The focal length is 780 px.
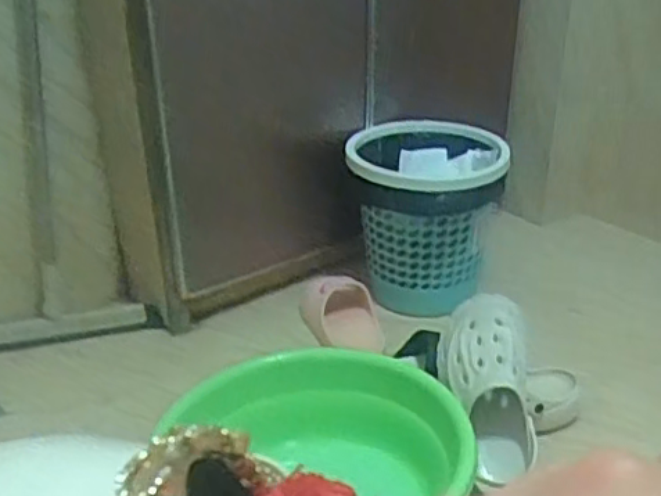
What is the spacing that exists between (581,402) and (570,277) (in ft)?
1.157

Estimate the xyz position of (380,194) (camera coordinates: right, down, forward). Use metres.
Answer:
(0.077, -0.081, 1.197)

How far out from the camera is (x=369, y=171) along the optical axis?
120.1cm

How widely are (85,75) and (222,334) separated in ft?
1.414

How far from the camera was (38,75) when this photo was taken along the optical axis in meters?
1.167

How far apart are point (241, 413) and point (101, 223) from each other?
0.441m

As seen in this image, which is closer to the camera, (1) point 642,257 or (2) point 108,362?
(2) point 108,362

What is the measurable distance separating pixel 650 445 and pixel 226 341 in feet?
2.192

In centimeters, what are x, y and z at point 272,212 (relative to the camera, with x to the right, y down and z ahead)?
(-9.3, -5.6, 131.1)

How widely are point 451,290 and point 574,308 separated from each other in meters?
0.217

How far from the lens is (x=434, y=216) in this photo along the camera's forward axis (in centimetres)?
118.6

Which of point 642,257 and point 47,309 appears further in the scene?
point 642,257

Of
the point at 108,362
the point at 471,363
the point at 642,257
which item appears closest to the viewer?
the point at 471,363

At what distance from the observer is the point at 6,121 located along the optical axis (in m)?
1.165

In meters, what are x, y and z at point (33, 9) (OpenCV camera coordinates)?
(-0.391, -0.316, 1.134)

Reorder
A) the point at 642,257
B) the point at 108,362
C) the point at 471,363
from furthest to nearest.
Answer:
the point at 642,257 > the point at 108,362 > the point at 471,363

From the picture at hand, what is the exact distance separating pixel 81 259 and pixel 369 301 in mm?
449

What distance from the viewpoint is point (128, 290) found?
4.251ft

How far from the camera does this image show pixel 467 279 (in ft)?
4.195

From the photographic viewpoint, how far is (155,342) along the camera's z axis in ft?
4.138

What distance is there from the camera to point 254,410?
1004 mm

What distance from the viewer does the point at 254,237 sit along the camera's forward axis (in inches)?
53.65
